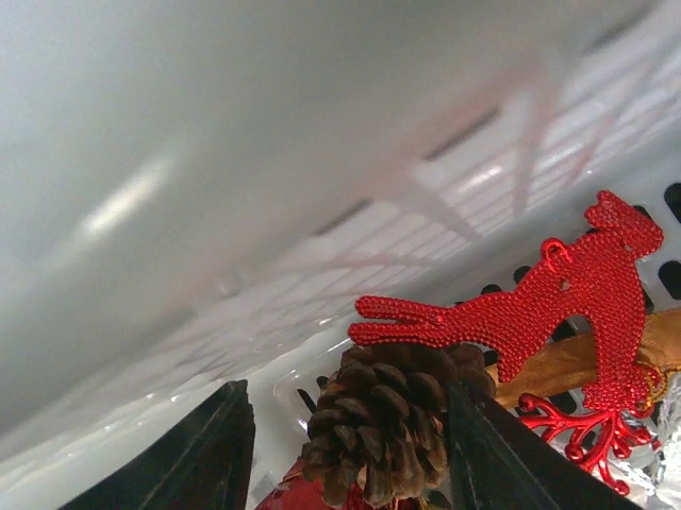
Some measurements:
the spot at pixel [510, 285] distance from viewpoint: 0.11 metres
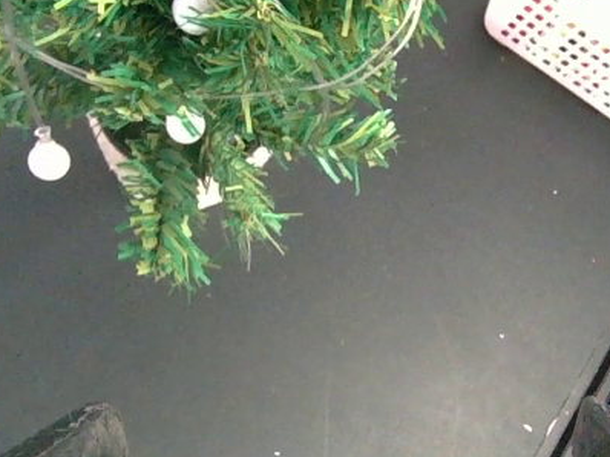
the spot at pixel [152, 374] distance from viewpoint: 0.36 metres
